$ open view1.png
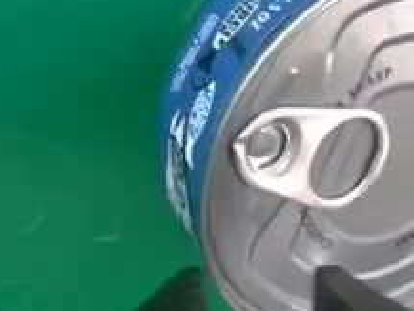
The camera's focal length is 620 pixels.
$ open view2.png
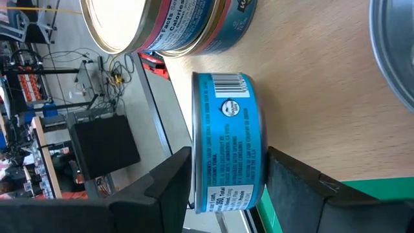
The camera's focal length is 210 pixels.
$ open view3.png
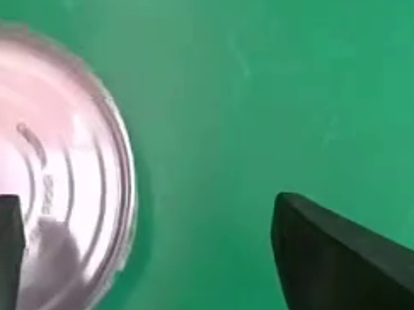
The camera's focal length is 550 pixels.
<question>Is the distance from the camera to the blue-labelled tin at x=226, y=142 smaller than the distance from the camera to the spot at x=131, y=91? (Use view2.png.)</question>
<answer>yes</answer>
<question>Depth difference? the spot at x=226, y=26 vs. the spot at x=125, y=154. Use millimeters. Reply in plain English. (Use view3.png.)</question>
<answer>The front-to-back separation from the spot at x=125, y=154 back to the spot at x=226, y=26 is 38 mm.</answer>
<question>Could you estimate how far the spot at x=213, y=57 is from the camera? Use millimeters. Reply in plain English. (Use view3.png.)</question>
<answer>The distance from the camera to the spot at x=213, y=57 is 175 mm.</answer>
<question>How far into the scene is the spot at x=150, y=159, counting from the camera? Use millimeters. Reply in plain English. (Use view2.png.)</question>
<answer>The distance between the lens and the spot at x=150, y=159 is 2304 mm.</answer>
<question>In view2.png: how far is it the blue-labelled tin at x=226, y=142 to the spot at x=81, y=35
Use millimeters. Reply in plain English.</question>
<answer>In the real scene, the blue-labelled tin at x=226, y=142 and the spot at x=81, y=35 are separated by 3596 mm, point to point.</answer>
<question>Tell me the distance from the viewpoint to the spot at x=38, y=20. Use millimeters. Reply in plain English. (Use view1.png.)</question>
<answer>Relative to the camera, the spot at x=38, y=20 sits at a depth of 115 mm.</answer>
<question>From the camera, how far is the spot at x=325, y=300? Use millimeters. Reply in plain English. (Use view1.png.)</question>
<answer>Measured from the camera, the spot at x=325, y=300 is 88 mm away.</answer>
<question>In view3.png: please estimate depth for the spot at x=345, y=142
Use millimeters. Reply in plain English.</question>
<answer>The distance between the lens and the spot at x=345, y=142 is 171 mm.</answer>
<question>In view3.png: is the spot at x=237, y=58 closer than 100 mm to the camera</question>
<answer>no</answer>
